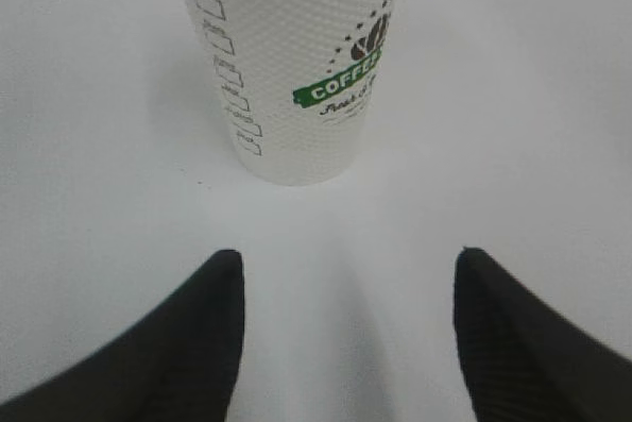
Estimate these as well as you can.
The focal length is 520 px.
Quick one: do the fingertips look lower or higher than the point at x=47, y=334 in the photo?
higher
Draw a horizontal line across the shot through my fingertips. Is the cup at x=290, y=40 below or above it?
above
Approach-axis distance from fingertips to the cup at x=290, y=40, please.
5.4 centimeters
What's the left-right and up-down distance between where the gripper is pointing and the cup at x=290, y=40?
left by 1.7 centimeters, up by 4.8 centimeters
